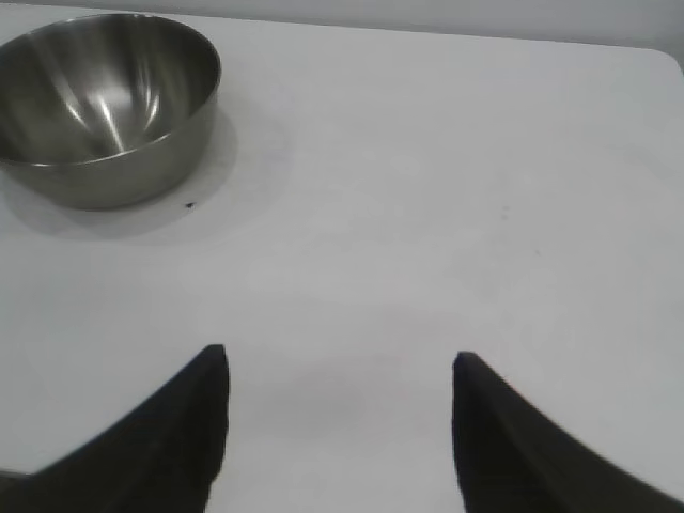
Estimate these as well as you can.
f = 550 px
What's the distance to the surface at (x=136, y=259) from the camera position, in inches? Leave out the unit.
Answer:
16.6
Distance from camera: which is greater, the surface at (x=294, y=418) or the surface at (x=31, y=219)?
Answer:
surface at (x=31, y=219)
At what distance from the camera does the surface at (x=262, y=28) appear, in inches? Leave out the unit.
Answer:
25.8
I'm trying to figure out if the surface at (x=450, y=184) or the surface at (x=611, y=387) is closer to the camera. Which?
Answer:
surface at (x=611, y=387)
Estimate, in the real 3D scene, the distance from the surface at (x=450, y=184) to the surface at (x=294, y=418). [inches] Leave out the unit.
Answer:
9.5
What's the camera's distance to the surface at (x=471, y=141), in inches? Leave out the unit.
Answer:
20.0
Work out how far the surface at (x=471, y=141) is from the surface at (x=262, y=28). [inches] Leave out the unit.
Answer:
12.1
